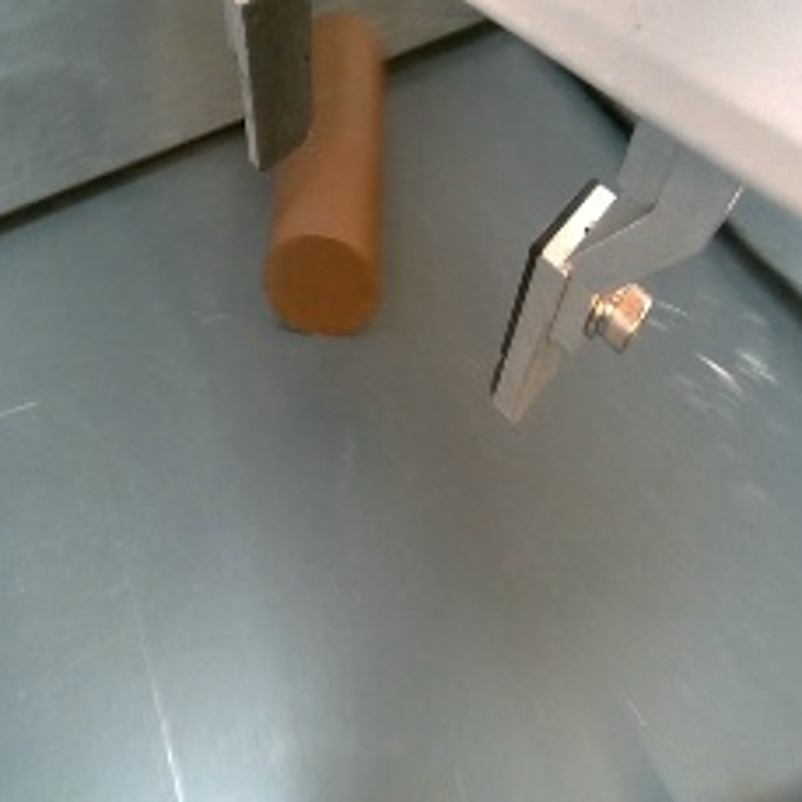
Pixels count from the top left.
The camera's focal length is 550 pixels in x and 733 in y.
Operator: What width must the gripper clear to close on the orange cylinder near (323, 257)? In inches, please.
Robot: ~1.5 inches
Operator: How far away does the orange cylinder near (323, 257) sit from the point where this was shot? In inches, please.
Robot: ~7.1 inches
